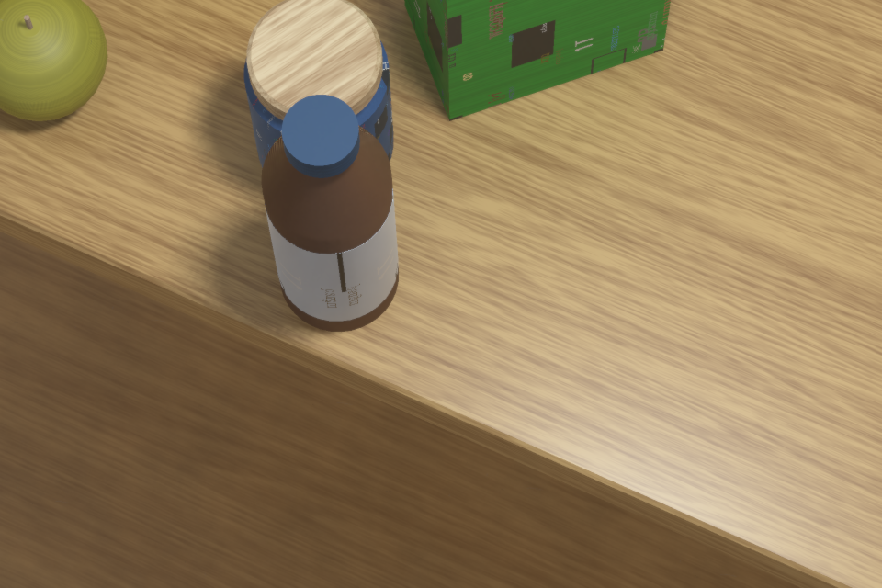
Input: Which of these is closer to the viewer: pixel 413,493 or pixel 558,39?
Output: pixel 558,39
Input: Please give distance of the bottle at 331,216 from pixel 716,327.
Output: 0.21 meters
Input: So how far away from us is the bottle at 331,216 in this picture?
Output: 1.16 meters
